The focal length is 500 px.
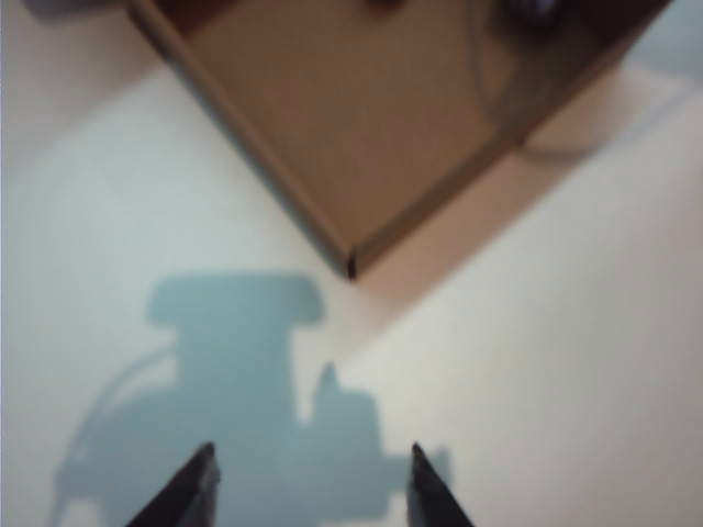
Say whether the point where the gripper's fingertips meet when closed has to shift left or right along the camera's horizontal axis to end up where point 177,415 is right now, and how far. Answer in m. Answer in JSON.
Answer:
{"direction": "left", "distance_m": 0.084}

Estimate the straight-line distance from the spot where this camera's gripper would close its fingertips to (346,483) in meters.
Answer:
0.17

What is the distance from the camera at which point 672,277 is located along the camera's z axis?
270 millimetres

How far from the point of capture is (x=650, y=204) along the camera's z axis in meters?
0.28

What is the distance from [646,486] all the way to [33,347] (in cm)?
32.2

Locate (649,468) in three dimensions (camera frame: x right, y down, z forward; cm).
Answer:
(14.6, 10.3, 25.3)

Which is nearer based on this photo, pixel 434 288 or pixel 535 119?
pixel 535 119

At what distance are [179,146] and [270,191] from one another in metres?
0.06

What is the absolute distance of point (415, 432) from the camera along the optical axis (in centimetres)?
25.5

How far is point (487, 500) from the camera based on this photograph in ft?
0.82

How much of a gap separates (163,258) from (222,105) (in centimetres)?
9.2

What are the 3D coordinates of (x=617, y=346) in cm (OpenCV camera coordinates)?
(13.5, 4.3, 26.4)

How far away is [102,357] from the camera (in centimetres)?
26.0

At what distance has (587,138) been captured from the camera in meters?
0.28

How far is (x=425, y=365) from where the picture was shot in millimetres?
261

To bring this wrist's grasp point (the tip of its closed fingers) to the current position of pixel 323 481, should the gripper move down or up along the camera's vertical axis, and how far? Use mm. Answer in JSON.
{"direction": "down", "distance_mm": 71}

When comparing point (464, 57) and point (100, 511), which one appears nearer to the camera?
point (100, 511)

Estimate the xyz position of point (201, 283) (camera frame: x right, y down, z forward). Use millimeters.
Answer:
(-85, 10, 267)

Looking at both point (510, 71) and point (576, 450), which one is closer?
point (576, 450)

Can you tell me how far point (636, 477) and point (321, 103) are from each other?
0.26 m

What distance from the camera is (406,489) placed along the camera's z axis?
25.1 cm

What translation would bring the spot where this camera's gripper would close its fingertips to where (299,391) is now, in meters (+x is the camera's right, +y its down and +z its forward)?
(-0.023, 0.028, 0.164)

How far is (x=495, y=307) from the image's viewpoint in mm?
266

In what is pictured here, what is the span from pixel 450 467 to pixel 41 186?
26.5 centimetres

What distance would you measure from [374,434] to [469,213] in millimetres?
128
